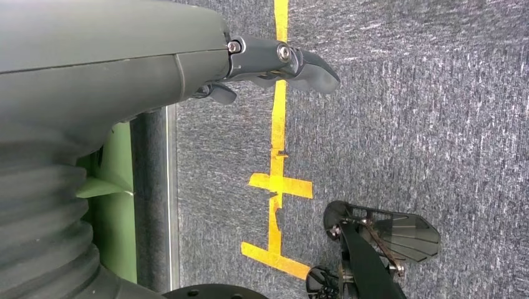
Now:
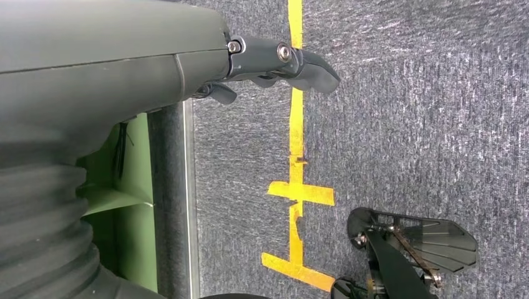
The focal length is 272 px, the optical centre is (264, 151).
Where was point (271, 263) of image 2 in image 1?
[250, 252]
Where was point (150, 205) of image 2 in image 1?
[130, 193]
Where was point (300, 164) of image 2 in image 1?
[281, 157]
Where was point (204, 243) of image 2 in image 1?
[185, 232]
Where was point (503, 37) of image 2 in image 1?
[473, 46]
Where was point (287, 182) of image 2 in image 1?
[268, 174]
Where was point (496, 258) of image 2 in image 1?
[455, 249]
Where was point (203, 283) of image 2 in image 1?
[183, 270]
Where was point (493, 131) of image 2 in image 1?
[460, 133]
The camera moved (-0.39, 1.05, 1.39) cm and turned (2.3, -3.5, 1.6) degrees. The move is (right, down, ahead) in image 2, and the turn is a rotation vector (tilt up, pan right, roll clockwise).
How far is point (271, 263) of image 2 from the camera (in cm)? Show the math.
Match in image 1: (250, 252)
Lens distortion: small
With the camera's turn undone = (250, 252) rotated by (-2.3, 3.5, -1.6) degrees = (270, 265)
Parallax in y = 265 - 263 = 2 px, too small to triangulate
Depth by eye ≈ 87.3 cm
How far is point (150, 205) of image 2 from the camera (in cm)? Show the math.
Match in image 1: (130, 193)
Lens distortion: small
With the camera's turn undone = (130, 193) rotated by (-2.3, 3.5, -1.6) degrees = (151, 206)
Parallax in x = 151 - 150 = 1 px, too small to triangulate
Depth by eye ≈ 107.9 cm
